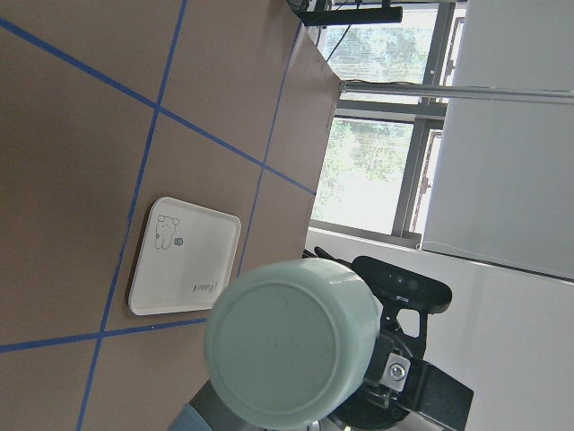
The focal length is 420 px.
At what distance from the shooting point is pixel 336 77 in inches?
55.46

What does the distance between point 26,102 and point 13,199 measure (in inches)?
4.90

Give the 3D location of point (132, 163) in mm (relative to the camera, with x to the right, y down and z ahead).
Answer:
(-259, -89, 697)

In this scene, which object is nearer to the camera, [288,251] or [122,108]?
[122,108]

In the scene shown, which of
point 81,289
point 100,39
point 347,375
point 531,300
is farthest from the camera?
point 531,300

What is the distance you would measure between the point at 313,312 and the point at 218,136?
2.359 ft

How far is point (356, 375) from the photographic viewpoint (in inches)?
9.10

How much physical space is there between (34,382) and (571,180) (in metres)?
2.459

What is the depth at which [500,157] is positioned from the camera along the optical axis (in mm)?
2320

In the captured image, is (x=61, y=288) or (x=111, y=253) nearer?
(x=61, y=288)

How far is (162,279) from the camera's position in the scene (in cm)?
81.3

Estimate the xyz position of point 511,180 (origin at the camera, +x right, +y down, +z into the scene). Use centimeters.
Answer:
(123.3, -19.9, 228.3)

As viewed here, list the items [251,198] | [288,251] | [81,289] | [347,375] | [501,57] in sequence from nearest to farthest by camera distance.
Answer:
[347,375] < [81,289] < [251,198] < [288,251] < [501,57]

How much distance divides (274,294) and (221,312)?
3.5 cm

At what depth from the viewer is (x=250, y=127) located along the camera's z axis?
3.268 feet

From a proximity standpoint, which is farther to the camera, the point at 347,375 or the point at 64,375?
the point at 64,375

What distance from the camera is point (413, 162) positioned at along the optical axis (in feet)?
8.796

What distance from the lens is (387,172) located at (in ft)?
9.069

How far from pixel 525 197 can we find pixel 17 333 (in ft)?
7.774

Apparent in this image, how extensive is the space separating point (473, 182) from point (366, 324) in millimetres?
2360

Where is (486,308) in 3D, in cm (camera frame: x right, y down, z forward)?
(106.8, 48.7, 222.7)

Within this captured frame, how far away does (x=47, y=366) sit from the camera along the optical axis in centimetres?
62.2

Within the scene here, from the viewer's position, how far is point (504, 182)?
2.297m
